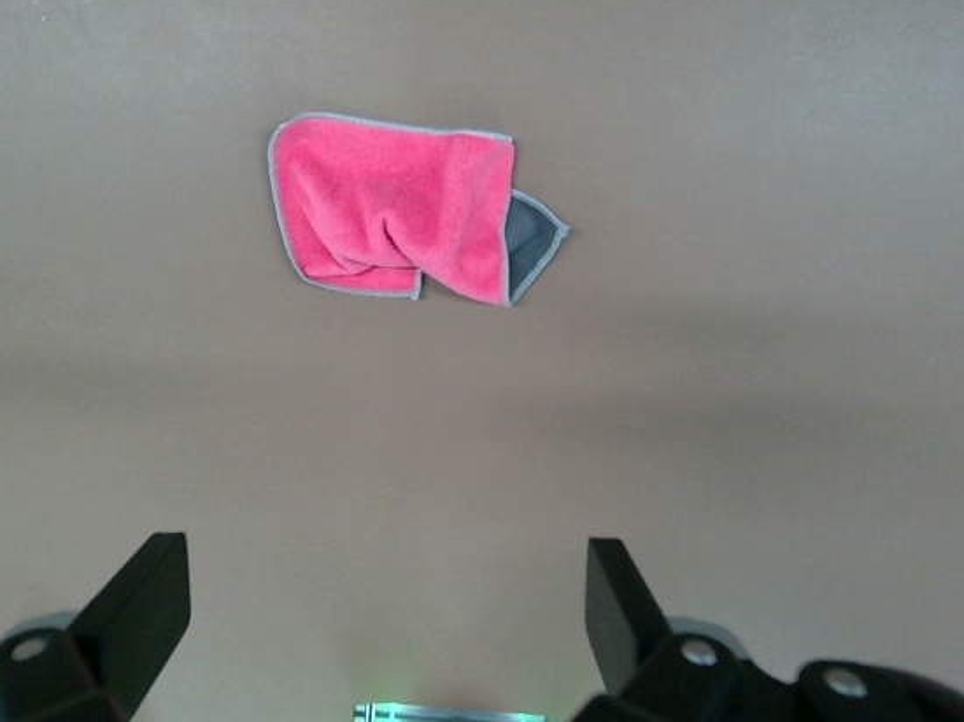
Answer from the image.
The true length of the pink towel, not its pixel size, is 243 millimeters.
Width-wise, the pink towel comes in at 140 millimeters.
